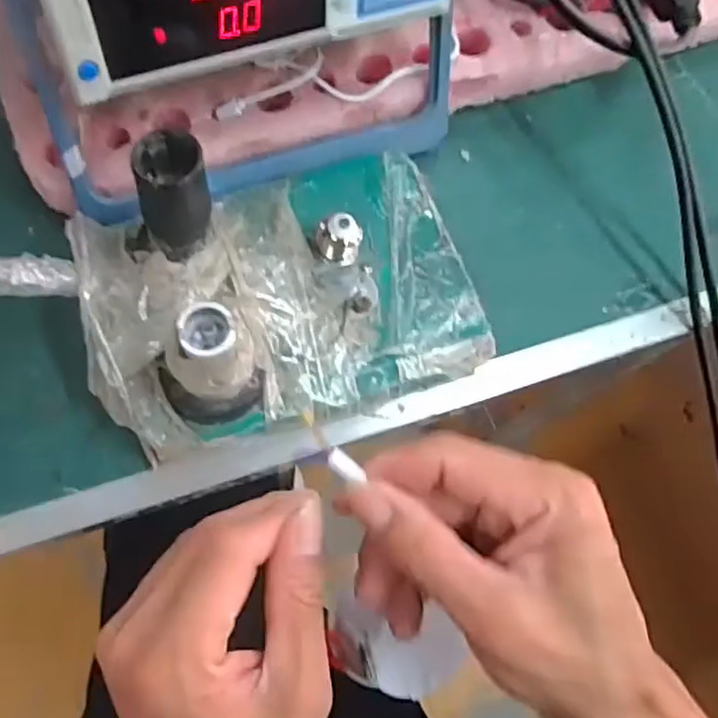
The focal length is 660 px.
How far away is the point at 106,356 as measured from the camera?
34.8 cm

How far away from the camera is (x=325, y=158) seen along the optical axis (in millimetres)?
437

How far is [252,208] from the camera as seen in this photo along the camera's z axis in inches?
16.15

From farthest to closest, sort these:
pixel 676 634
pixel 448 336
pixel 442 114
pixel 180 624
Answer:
pixel 676 634 > pixel 442 114 > pixel 448 336 > pixel 180 624

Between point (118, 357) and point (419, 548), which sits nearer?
point (419, 548)

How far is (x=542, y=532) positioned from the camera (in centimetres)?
24.2

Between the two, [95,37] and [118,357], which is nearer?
[95,37]

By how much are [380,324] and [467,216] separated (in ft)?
0.371

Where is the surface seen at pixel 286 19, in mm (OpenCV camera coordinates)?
(-40, -176, 340)

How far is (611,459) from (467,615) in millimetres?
874

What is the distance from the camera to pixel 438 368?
1.298 ft

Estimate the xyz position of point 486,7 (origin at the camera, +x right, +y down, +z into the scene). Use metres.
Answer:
(0.082, -0.242, 0.474)

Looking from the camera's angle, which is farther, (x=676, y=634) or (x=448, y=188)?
(x=676, y=634)

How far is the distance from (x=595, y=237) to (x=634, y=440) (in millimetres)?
642

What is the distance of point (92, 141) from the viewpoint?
0.402m

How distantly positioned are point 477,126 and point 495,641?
0.363 meters

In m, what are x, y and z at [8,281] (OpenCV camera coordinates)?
(-0.182, -0.040, 0.315)

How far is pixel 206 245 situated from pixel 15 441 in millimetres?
160

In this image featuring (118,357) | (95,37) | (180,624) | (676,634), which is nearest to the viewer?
(180,624)

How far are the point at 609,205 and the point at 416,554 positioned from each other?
0.322 metres

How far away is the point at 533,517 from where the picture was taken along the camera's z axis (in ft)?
0.792

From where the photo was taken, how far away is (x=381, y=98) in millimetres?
443

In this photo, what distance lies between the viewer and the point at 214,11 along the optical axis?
1.050 ft
